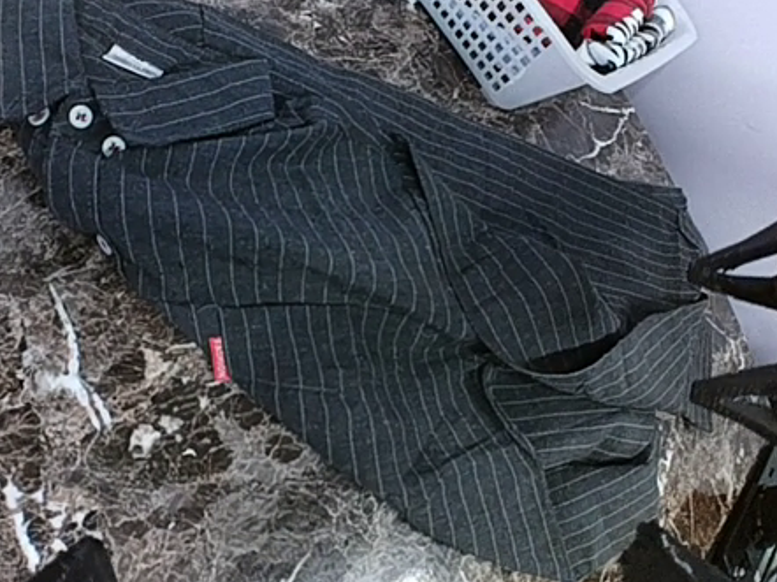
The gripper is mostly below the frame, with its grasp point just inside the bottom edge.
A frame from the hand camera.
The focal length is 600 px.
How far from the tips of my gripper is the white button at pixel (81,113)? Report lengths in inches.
I'd put it at 9.7 in.
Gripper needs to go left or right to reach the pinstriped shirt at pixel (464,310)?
Right, I think.
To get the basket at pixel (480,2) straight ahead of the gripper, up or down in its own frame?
The gripper should go up.
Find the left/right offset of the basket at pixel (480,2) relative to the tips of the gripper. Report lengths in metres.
About 0.087 m right.
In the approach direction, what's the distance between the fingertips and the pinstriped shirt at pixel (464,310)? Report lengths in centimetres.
Still 22.9 cm.
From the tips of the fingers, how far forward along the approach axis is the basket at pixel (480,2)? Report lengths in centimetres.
Roughly 39.7 cm ahead of the tips.
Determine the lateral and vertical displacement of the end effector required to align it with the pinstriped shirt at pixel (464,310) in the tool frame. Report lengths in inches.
Shift 2.2 in right and 3.0 in down.
